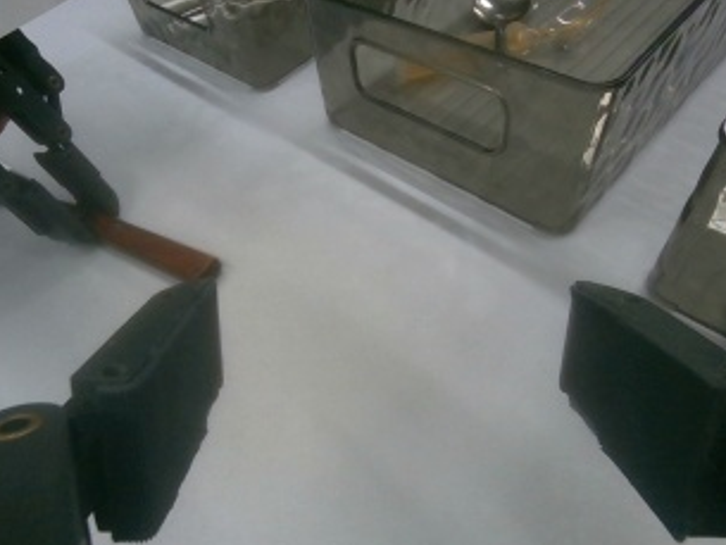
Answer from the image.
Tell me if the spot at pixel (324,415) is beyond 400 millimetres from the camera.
no

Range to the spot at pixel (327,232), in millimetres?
about 247 millimetres

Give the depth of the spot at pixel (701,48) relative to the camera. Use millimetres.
about 234 millimetres

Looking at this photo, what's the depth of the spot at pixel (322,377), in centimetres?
about 20.2 centimetres

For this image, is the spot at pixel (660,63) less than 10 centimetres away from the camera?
no

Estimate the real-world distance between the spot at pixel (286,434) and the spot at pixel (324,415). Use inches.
about 0.6 inches

